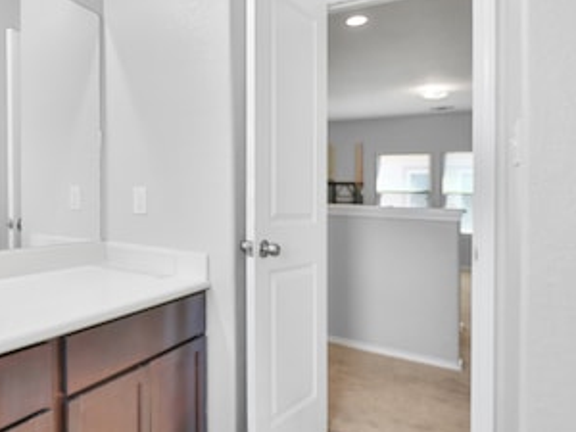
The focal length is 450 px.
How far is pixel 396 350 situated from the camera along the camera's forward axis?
11.3 feet

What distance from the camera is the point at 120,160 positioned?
1862 mm

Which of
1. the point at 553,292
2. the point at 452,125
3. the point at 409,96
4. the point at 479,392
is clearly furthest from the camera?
the point at 452,125

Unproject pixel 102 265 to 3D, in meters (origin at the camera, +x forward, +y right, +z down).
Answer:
(1.88, -0.83, 0.22)

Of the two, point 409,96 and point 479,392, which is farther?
point 409,96

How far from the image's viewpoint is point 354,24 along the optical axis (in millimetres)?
3580

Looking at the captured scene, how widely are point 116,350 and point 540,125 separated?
1.21m

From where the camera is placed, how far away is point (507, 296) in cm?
177

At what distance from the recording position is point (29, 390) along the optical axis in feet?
3.34

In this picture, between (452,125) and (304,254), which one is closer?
(304,254)

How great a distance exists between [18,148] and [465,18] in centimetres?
342

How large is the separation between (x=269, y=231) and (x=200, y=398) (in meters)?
0.70

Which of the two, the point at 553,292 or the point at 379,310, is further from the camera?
the point at 379,310

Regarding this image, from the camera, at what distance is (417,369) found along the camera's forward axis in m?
3.25

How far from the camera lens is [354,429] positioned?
242 cm

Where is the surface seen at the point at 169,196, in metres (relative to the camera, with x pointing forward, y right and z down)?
(1.80, -0.50, -0.08)

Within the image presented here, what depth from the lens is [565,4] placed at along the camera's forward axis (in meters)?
1.11

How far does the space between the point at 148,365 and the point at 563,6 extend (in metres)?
1.43

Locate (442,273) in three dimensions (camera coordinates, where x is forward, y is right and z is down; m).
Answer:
(3.30, 0.89, 0.34)

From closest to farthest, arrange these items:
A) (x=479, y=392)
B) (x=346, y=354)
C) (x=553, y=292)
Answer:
(x=553, y=292), (x=479, y=392), (x=346, y=354)

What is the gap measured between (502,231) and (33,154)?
1835 mm

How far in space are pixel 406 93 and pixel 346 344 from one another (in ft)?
13.7

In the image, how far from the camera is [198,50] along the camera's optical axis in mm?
1699
